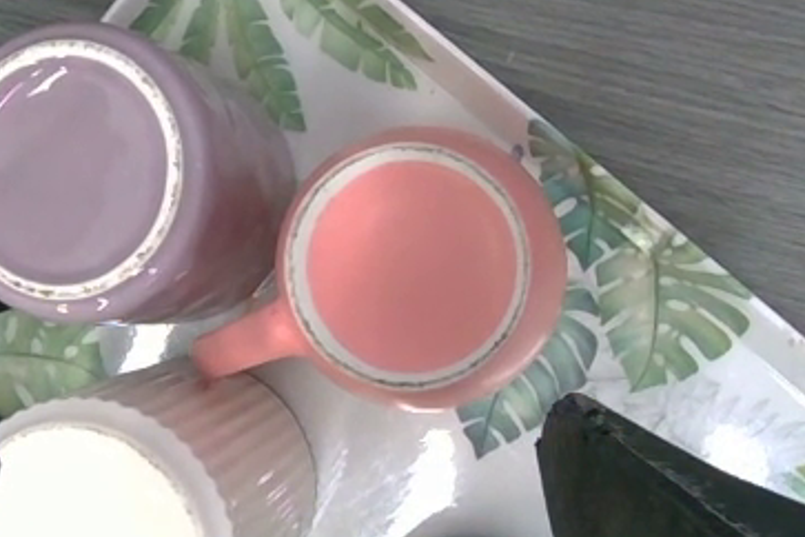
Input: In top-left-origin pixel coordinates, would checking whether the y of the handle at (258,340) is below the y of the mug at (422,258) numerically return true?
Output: no
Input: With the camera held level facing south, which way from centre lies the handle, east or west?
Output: east
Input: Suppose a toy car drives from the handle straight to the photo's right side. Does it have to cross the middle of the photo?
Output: yes
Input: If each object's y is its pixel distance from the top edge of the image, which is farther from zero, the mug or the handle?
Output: the handle
